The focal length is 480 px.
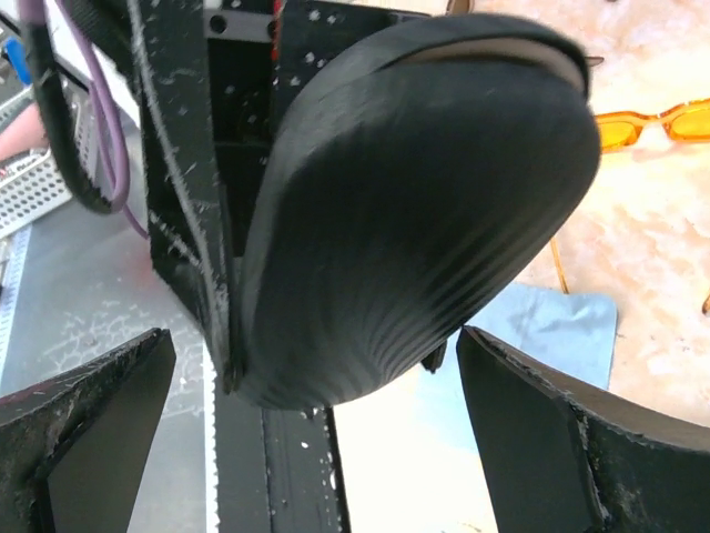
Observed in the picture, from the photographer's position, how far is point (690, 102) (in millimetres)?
360

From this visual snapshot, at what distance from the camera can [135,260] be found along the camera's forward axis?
1.956ft

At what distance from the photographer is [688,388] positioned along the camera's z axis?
12.79 inches

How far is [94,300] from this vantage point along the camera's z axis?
1.960ft

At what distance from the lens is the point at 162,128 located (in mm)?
142

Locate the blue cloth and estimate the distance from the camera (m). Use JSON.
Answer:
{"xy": [557, 322], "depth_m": 0.373}

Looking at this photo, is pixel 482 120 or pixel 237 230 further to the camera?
pixel 237 230

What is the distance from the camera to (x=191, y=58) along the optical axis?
0.14 metres

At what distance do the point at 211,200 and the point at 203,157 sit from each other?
0.01 meters

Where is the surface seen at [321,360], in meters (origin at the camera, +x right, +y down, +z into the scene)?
(-0.008, 0.023, 0.117)

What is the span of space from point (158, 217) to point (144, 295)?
434 mm

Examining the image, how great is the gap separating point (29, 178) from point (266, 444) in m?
0.53

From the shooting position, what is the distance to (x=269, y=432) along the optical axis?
429mm

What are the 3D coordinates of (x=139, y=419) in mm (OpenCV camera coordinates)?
(-54, 38, 116)

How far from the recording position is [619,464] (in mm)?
71

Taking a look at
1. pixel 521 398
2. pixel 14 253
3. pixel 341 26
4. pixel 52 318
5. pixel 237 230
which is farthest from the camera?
pixel 14 253

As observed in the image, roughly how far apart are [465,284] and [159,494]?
45.8 cm

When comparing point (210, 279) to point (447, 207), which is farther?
point (210, 279)
